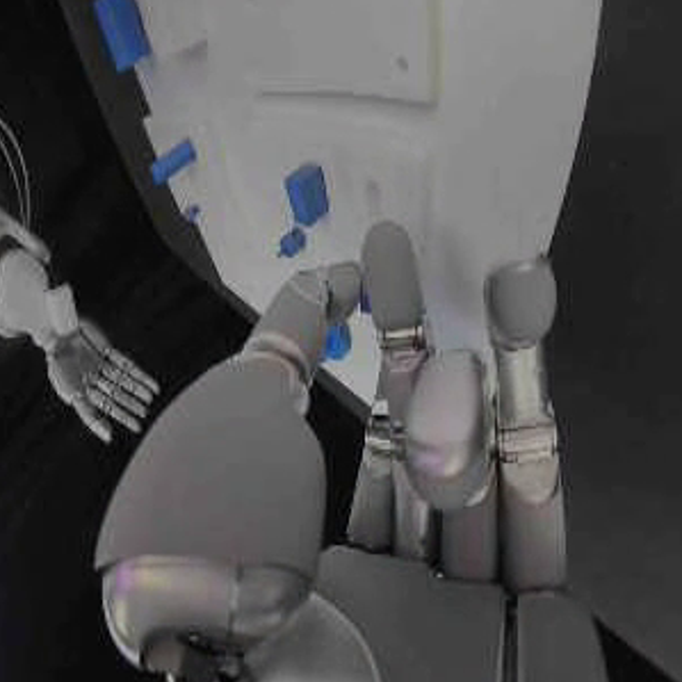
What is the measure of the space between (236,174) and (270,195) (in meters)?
0.042

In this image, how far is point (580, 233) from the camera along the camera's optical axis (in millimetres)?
88

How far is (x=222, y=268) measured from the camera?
39.2cm

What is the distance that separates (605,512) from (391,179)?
21.0 centimetres

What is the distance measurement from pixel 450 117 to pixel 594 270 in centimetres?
6.9

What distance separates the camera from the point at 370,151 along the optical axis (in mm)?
122

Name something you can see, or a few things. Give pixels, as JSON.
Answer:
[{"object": "board", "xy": [450, 30]}]

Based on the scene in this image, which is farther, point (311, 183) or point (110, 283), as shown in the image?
point (110, 283)

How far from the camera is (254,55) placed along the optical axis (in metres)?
0.133

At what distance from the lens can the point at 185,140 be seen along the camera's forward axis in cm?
21.5

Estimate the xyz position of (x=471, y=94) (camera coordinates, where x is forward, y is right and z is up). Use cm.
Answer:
(8.9, 4.4, 6.8)

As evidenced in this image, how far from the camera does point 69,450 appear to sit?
0.839 m

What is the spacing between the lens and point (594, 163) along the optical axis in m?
0.073

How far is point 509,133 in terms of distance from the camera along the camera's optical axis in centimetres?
8.7

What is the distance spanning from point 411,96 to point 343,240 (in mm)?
85

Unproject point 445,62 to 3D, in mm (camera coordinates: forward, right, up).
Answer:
(88, 35, 77)

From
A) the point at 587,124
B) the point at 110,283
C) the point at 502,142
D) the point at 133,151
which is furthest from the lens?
the point at 110,283

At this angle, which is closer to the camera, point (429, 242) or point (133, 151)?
point (429, 242)
